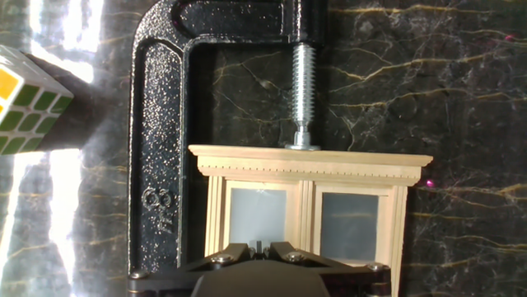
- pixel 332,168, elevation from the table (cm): 2
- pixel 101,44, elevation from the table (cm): 0
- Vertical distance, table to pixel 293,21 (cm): 2
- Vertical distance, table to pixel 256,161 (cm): 2
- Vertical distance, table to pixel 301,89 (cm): 2
